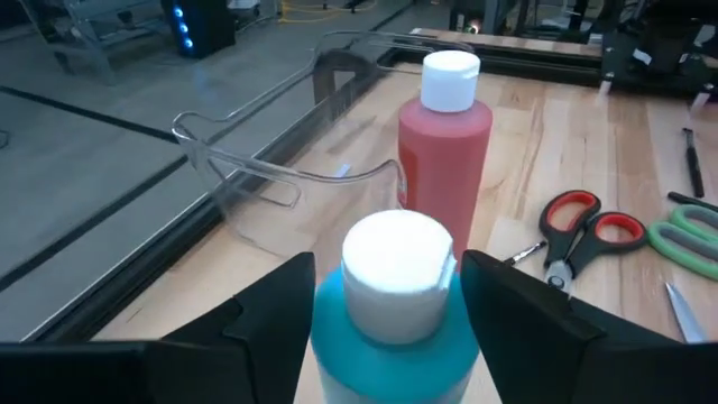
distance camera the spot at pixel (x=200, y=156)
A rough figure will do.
26 cm.
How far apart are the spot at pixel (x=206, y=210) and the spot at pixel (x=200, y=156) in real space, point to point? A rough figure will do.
9 cm.
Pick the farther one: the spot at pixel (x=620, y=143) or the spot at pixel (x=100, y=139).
The spot at pixel (x=100, y=139).
